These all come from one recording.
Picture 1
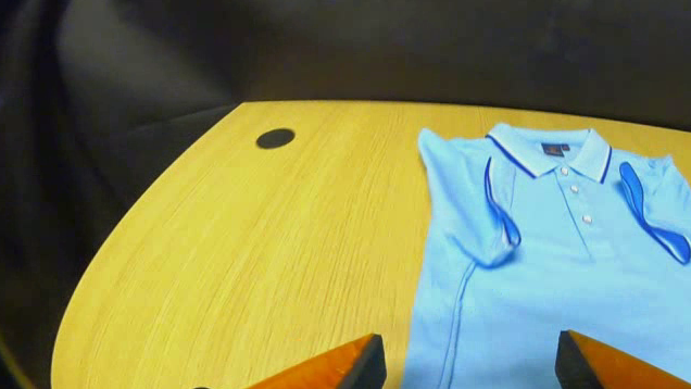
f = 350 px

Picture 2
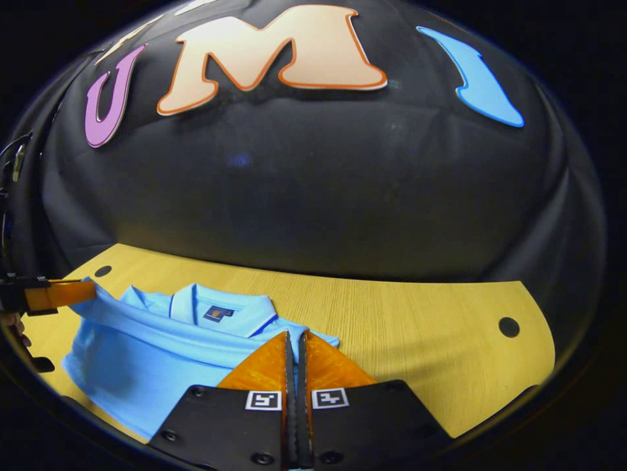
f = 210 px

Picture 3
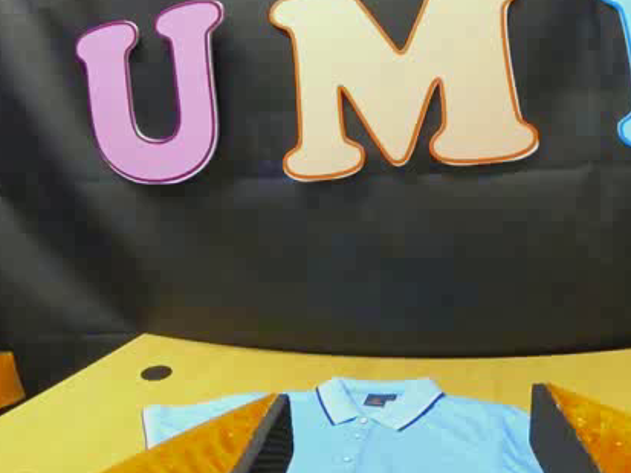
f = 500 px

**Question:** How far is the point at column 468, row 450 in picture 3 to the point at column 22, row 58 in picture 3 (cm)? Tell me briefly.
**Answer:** About 99.6 centimetres, straight-line.

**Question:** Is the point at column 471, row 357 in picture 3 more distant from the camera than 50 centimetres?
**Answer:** yes

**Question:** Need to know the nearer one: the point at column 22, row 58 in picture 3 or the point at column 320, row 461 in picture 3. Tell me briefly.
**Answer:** The point at column 320, row 461 in picture 3 is nearer the lens.

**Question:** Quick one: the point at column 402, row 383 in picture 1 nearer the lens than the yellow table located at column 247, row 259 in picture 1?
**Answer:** yes

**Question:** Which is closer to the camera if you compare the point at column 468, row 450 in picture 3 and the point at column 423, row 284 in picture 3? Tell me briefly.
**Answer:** Pretty sure it's the point at column 468, row 450 in picture 3.

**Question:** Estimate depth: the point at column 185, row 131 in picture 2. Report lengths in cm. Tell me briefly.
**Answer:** 24.5 centimetres.

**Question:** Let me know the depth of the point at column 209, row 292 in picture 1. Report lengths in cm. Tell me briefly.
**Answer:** 26.0 centimetres from the camera.

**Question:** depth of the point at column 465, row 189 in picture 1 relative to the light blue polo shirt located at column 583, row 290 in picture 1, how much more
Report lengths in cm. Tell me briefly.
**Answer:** The point at column 465, row 189 in picture 1 sits 12.5 centimetres further back.

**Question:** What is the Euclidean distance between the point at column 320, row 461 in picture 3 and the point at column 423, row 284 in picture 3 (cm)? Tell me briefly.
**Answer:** Straight line: 31.8 centimetres.

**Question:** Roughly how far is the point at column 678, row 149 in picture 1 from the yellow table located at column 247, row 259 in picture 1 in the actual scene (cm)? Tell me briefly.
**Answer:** Around 58.4 centimetres.

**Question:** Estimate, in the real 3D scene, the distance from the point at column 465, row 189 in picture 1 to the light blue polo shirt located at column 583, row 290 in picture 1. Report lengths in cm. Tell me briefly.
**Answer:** Best guess: 16.4 centimetres.

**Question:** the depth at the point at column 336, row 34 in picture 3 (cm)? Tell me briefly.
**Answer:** 62.7 centimetres, roughly.

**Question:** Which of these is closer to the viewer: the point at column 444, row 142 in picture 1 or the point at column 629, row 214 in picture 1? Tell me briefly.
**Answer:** Should be the point at column 629, row 214 in picture 1.

